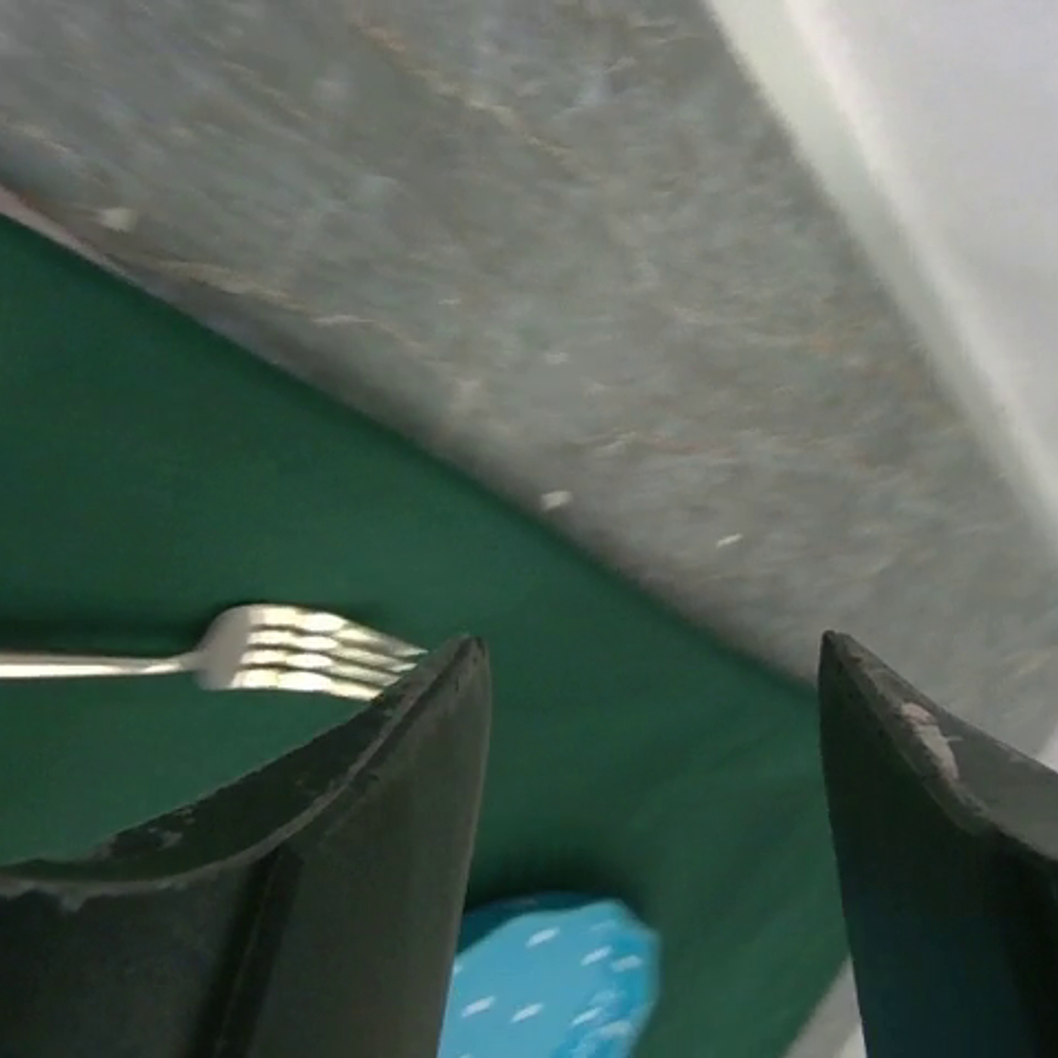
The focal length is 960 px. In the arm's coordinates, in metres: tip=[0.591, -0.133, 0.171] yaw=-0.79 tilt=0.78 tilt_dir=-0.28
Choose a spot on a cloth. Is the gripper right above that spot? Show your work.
Cloth: at (40, 474)
Going straight down, the gripper lands at: (304, 408)
Gap right in the image ≈ -0.057 m
Gap up in the image ≈ -0.002 m
Image right, in the arm's axes = (cos(yaw), sin(yaw)) = (cos(-0.79), sin(-0.79)) = (0.704, -0.710)
Image up, in the arm's axes = (-sin(yaw), cos(yaw)) = (0.710, 0.704)
Move = gap right × image right + gap up × image up = -0.057 × (0.704, -0.710) + (-0.002) × (0.710, 0.704) = (-0.042, 0.039) m
New position = tip + move = (0.591, -0.133) + (-0.042, 0.039) = (0.549, -0.094) m
Length of the move = √((-0.042)² + 0.039²) = 0.057 m
Lined up (within 0.02 m)? 0.057 ≥ 0.02, so no
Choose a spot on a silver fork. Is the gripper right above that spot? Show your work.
Silver fork: at (274, 649)
Going straight down, the gripper lands at: (304, 408)
Gap right in the image ≈ -0.017 m
Gap up in the image ≈ -0.074 m
Image right, in the arm's axes = (cos(yaw), sin(yaw)) = (cos(-0.79), sin(-0.79)) = (0.704, -0.710)
Image up, in the arm's axes = (-sin(yaw), cos(yaw)) = (0.710, 0.704)
Move = gap right × image right + gap up × image up = -0.017 × (0.704, -0.710) + (-0.074) × (0.710, 0.704) = (-0.065, -0.040) m
New position = tip + move = (0.591, -0.133) + (-0.065, -0.040) = (0.526, -0.173) m
Length of the move = √((-0.065)² + (-0.040)²) = 0.076 m
Lined up (within 0.02 m)? 0.076 ≥ 0.02, so no
